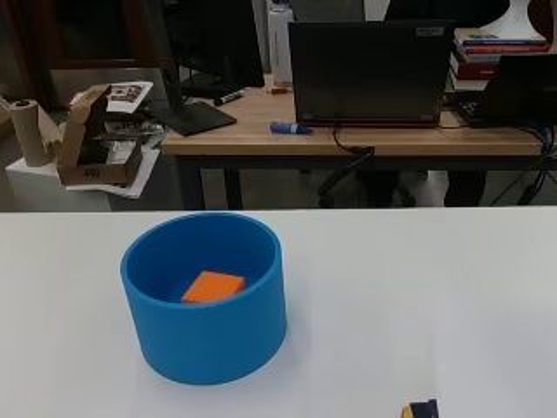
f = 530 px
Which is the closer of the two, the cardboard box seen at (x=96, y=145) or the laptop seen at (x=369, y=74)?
Looks like the laptop.

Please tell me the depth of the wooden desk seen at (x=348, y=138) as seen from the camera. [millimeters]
It's about 1314 millimeters away.

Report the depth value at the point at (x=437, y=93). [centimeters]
It's roughly 127.4 centimeters from the lens.

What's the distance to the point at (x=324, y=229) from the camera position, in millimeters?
Looks like 762 millimeters.

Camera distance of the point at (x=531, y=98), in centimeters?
Its depth is about 124.6 centimeters.

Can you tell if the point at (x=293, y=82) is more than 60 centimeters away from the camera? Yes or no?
yes

